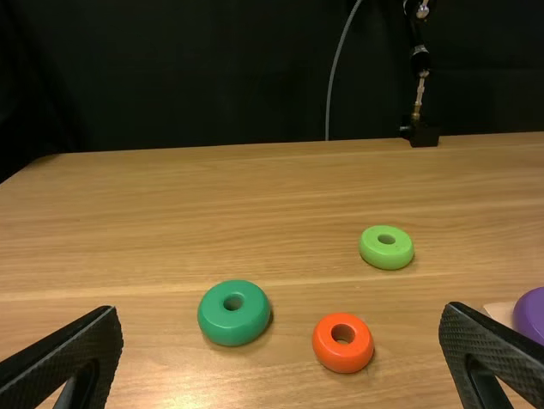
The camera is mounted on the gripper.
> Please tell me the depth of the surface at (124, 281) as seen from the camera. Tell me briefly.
The depth is 322 millimetres.
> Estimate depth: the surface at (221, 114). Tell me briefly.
Roughly 693 millimetres.
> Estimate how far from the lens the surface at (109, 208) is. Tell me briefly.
It's 439 millimetres away.
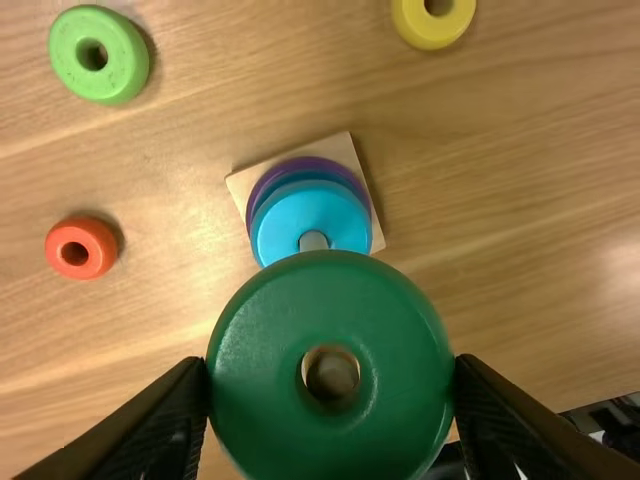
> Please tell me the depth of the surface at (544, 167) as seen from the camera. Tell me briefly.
The depth is 278 millimetres.
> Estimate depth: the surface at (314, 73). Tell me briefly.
Roughly 248 millimetres.
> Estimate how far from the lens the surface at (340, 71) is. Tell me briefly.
It's 248 millimetres away.
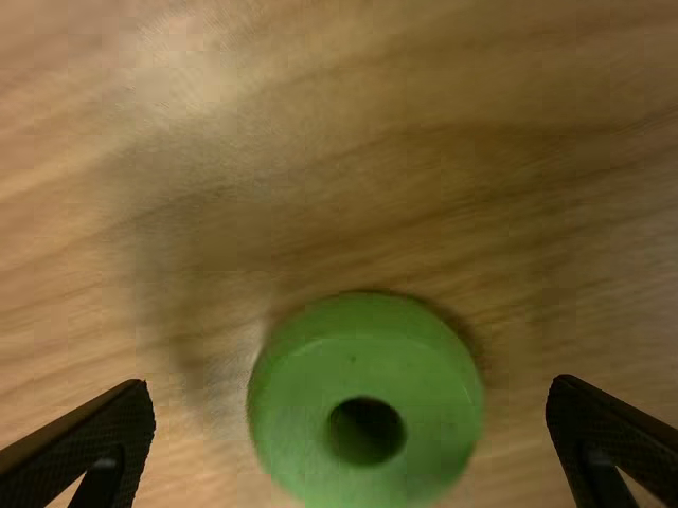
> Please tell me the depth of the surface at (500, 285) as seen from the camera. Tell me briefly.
The depth is 98 millimetres.
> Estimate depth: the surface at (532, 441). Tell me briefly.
Roughly 110 millimetres.
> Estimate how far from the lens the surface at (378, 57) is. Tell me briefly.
It's 84 millimetres away.
